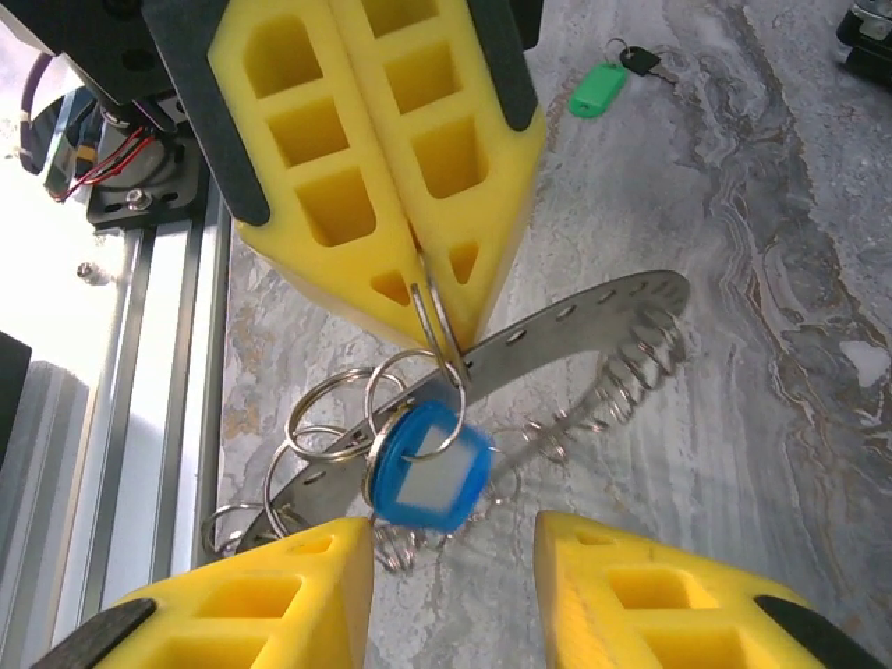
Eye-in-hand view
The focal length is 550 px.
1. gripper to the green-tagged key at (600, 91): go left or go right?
right
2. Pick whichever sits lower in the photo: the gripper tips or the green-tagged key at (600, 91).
the gripper tips
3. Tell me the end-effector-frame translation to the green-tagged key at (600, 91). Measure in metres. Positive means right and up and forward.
(0.091, 0.066, 0.284)
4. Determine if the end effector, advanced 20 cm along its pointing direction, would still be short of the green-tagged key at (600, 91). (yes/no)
yes
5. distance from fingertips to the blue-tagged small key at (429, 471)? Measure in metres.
0.016
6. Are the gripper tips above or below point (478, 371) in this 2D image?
below
